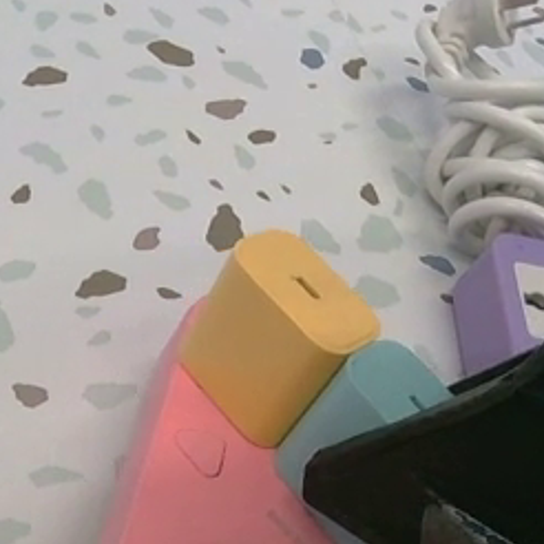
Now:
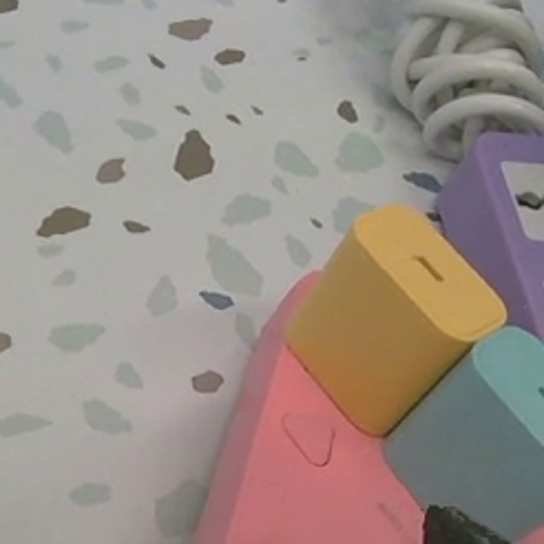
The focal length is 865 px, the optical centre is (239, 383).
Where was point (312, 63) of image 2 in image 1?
[338, 146]
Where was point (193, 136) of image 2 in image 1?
[225, 209]
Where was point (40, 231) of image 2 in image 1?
[79, 292]
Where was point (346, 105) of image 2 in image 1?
[368, 187]
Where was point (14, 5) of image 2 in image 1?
[63, 77]
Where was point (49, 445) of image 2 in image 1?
[79, 497]
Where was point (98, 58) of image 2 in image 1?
[139, 131]
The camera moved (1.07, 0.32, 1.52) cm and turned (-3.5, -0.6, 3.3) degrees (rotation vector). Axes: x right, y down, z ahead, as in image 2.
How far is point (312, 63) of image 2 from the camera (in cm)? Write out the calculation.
Same point in image 1: (338, 146)
Lens distortion: small
Without the rotation = (338, 146) rotated by (3.5, 0.6, -3.3) degrees = (334, 82)
Shift in x = 334 - 312 = 22 px
Pixels from centre = 334 - 239 = 95 px
Depth = (focal length * move right - pixels from centre * move ahead) / shift = (865 * 1.07 - 95 * 1.52) / 22 = (925.55 - 144.4) / 22 = 781.15 / 22 = 35.5 cm
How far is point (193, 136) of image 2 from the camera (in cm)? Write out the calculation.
Same point in image 1: (225, 209)
Lens distortion: small
Without the rotation = (225, 209) rotated by (3.5, 0.6, -3.3) degrees = (222, 154)
Shift in x = 222 - 193 = 29 px
Pixels from centre = 222 - 239 = -17 px
Depth = (focal length * move right - pixels from centre * move ahead) / shift = (865 * 1.07 - (-17) * 1.52) / 29 = (925.55 - (-25.84)) / 29 = 951.39 / 29 = 32.8 cm
